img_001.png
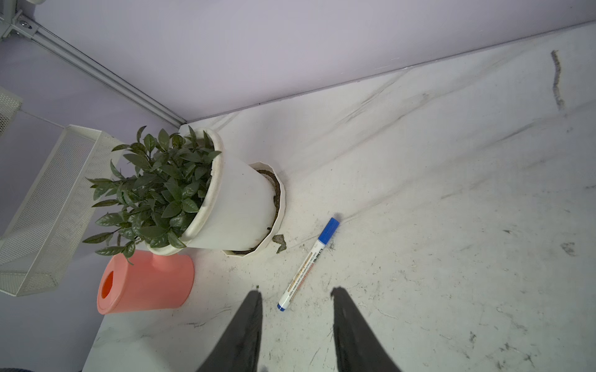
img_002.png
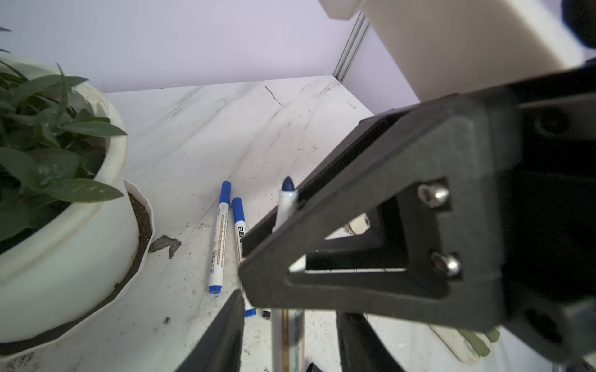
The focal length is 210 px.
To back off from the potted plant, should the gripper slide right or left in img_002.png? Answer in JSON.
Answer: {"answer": "right"}
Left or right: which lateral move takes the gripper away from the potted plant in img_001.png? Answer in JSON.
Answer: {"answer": "right"}
